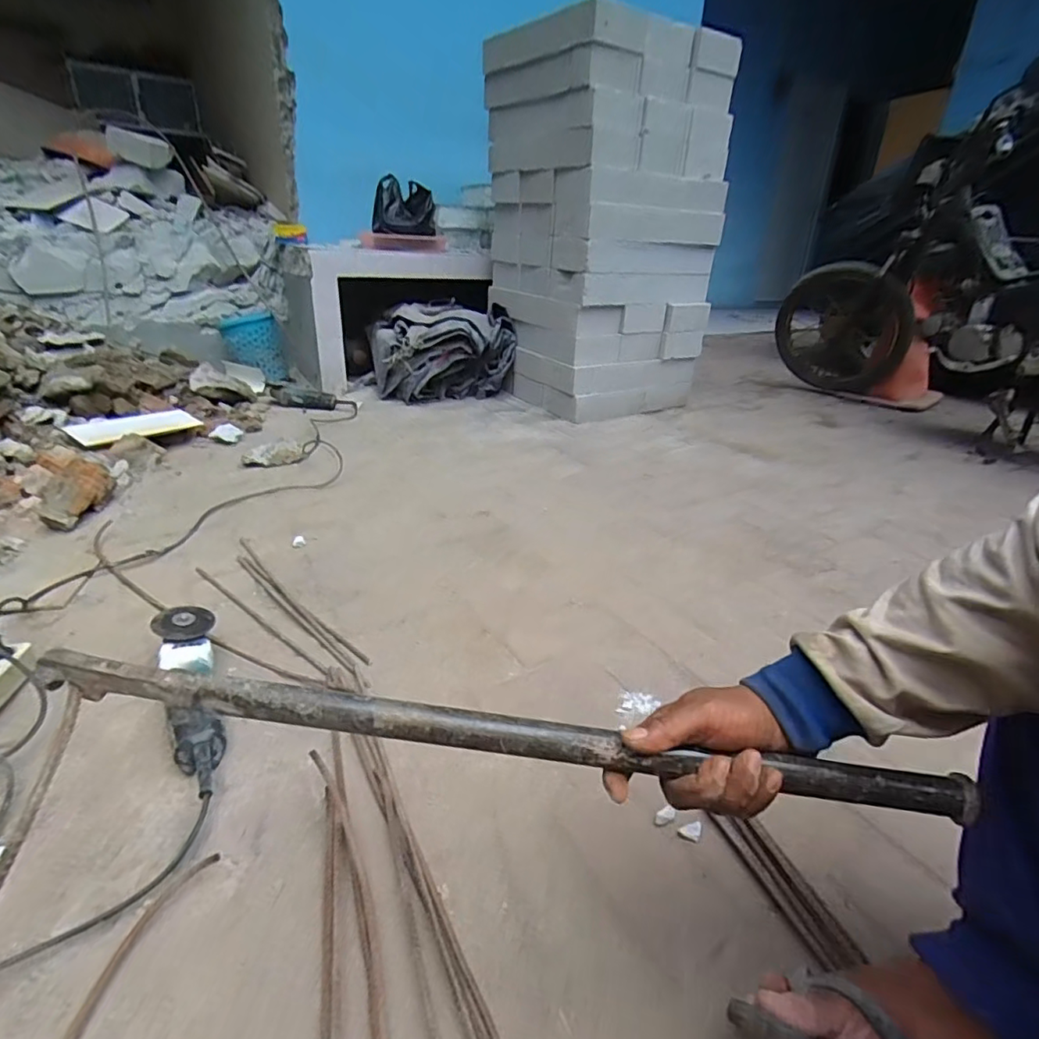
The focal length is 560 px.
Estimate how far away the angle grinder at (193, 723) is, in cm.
74.9
